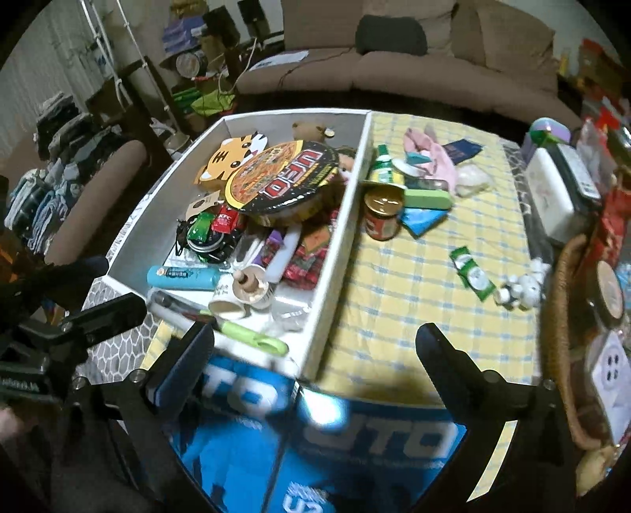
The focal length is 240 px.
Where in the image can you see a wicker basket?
(560,316)

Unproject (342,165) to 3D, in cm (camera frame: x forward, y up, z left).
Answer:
(36.8, 14.2, -4.5)

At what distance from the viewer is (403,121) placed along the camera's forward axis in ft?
1.600

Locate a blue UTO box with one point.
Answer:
(355, 446)

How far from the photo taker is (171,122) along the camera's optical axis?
1.182 meters

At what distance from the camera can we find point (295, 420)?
18.4 cm

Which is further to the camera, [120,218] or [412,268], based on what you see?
[120,218]

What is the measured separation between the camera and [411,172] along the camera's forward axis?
1.112 ft

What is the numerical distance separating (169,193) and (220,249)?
0.152 m

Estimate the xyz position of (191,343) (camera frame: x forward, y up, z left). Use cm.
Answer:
(8.7, -3.7, 5.1)

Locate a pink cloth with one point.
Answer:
(430, 154)

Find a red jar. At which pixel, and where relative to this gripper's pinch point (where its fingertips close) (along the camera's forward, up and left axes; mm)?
(382,215), offset (165, 85, -84)

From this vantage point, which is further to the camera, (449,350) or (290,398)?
(290,398)

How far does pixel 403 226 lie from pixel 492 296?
16.8cm

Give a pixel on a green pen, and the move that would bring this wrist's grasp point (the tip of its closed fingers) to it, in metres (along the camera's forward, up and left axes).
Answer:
(252, 337), offset (0.141, -0.062, 0.074)

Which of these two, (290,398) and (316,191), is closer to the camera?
(290,398)

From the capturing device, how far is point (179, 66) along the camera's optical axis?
1.228 meters

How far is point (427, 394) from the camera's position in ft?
0.721

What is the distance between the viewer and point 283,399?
197 mm

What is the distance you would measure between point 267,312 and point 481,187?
40.5 centimetres

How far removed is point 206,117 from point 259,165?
1.444 meters

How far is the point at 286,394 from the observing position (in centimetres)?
20.0

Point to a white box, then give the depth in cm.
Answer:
(339, 253), 23.4 cm
